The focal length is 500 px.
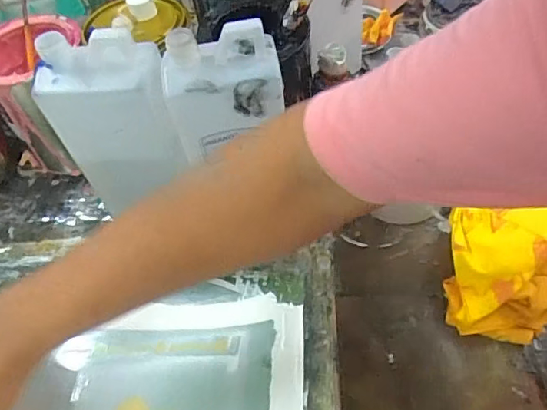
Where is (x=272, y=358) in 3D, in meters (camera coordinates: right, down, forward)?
(0.000, 0.129, 0.445)

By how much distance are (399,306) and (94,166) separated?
0.312m

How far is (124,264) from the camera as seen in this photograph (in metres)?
0.331

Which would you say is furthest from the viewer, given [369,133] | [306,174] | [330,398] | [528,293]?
[528,293]

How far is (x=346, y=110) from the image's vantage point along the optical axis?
285mm

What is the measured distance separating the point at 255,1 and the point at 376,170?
307 millimetres

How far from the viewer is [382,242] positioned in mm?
511

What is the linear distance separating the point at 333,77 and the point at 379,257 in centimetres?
19.1

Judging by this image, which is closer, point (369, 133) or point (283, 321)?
point (369, 133)

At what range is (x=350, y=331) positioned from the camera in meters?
0.464

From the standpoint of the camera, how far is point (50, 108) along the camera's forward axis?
1.363 feet

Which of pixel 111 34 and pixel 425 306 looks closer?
pixel 111 34

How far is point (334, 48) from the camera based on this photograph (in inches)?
19.61

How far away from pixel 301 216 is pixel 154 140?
18.5cm

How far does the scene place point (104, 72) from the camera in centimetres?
39.9

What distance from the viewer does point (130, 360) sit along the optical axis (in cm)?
45.7

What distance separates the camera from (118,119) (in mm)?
427

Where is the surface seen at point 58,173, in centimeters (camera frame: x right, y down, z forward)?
(-24.6, -3.9, 59.0)

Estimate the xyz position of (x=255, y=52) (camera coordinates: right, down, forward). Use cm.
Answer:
(-1.4, -12.5, 40.0)

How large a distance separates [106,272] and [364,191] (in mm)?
171

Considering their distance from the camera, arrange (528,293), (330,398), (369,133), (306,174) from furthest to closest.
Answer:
(528,293) → (330,398) → (306,174) → (369,133)

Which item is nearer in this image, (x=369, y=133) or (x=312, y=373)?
(x=369, y=133)

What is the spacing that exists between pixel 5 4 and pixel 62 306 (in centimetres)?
41.4
